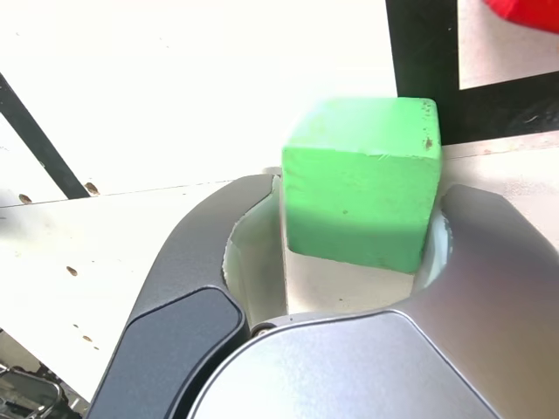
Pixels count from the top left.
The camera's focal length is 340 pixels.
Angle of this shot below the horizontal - 48°
